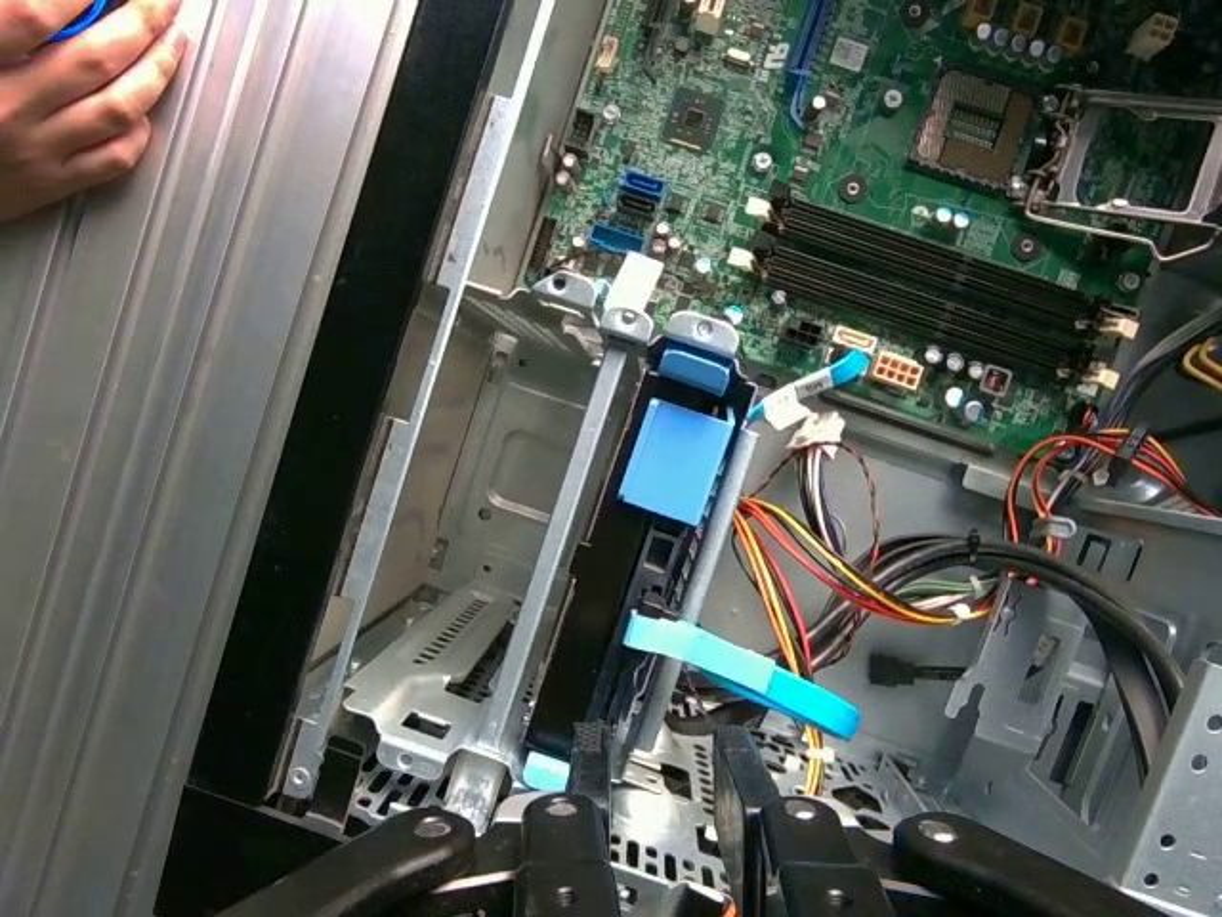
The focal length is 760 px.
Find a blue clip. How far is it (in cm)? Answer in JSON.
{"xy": [739, 669], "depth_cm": 17.1}
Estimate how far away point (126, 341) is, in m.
0.353
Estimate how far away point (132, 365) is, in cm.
35.4
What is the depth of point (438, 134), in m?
0.163
